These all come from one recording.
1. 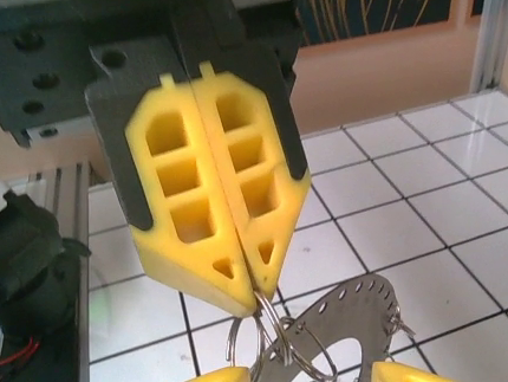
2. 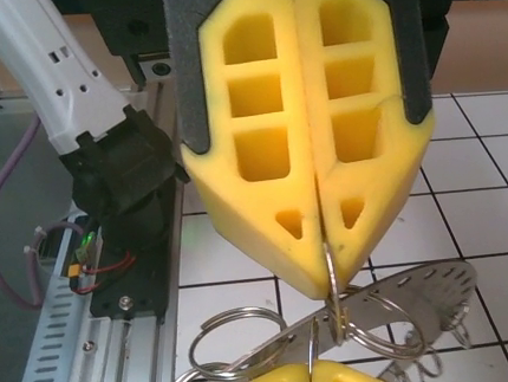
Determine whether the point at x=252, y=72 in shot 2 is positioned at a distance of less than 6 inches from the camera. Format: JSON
{"estimate": true}
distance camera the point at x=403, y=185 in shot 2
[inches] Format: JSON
{"estimate_in": 3.6}
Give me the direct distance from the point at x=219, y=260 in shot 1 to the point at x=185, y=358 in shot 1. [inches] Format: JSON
{"estimate_in": 14.1}
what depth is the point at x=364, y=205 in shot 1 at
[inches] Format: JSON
{"estimate_in": 23.4}
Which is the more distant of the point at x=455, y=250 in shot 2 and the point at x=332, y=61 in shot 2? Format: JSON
{"estimate": "point at x=455, y=250 in shot 2"}
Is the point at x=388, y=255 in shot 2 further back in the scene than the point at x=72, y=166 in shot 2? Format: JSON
{"estimate": true}
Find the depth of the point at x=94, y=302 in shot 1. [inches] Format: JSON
{"estimate_in": 20.6}
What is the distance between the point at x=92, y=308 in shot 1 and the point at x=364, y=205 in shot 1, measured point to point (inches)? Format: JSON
{"estimate_in": 13.5}
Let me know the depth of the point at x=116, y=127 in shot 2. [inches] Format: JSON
{"estimate_in": 16.3}
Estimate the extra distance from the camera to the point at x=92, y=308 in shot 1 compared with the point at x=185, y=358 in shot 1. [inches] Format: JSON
{"estimate_in": 2.7}
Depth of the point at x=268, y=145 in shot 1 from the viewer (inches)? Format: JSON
{"estimate_in": 5.1}
